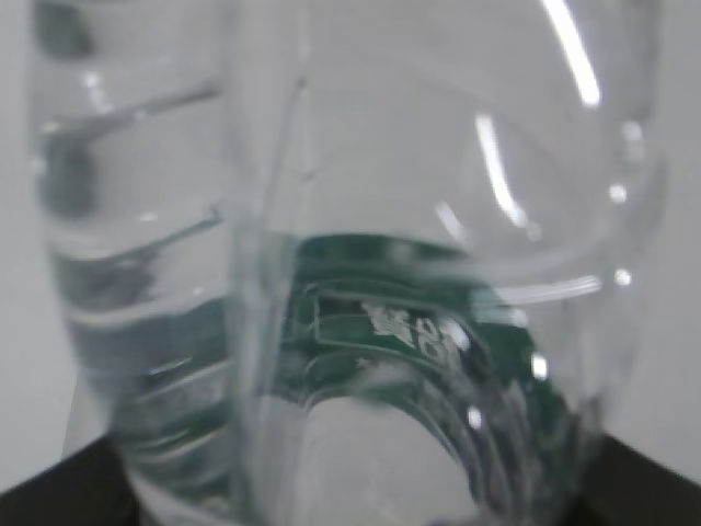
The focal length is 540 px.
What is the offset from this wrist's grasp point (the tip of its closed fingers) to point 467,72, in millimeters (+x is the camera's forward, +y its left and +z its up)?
(217, -73, 132)

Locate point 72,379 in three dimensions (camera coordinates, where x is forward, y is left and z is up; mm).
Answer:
(417, 216, -105)

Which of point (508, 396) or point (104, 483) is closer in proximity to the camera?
point (104, 483)

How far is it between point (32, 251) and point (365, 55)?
0.829 feet

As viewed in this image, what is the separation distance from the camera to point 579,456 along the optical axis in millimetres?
74

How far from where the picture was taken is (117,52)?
0.331m

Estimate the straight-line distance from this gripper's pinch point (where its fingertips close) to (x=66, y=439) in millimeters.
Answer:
372

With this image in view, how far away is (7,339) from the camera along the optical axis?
1.089 ft

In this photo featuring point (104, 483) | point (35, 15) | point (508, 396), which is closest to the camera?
point (104, 483)

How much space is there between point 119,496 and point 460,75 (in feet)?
1.049

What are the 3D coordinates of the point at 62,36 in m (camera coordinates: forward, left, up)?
(0.328, 0.175, 0.125)

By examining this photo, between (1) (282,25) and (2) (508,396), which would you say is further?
(1) (282,25)

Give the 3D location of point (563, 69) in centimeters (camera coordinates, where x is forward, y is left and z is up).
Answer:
(33.9, -13.2, 10.9)

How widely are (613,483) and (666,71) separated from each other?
344 millimetres

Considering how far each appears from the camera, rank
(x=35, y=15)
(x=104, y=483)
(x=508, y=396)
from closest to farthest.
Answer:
(x=104, y=483) < (x=508, y=396) < (x=35, y=15)

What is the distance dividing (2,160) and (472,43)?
29.4cm

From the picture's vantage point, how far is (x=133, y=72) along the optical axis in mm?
332

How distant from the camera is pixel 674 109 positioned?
0.338 meters

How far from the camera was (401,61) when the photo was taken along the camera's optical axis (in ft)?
1.094

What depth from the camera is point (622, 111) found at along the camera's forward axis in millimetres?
342

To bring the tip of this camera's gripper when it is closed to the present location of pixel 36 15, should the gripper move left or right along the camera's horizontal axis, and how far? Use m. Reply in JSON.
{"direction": "left", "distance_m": 0.188}

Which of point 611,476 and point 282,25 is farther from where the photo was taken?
point 282,25

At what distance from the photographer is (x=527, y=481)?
7.9cm

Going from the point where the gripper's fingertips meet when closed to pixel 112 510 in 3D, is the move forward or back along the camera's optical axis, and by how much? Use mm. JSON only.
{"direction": "back", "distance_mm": 61}

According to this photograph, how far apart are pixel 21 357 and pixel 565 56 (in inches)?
15.53

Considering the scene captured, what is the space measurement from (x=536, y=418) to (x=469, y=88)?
28.5 centimetres

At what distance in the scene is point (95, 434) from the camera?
0.401 metres
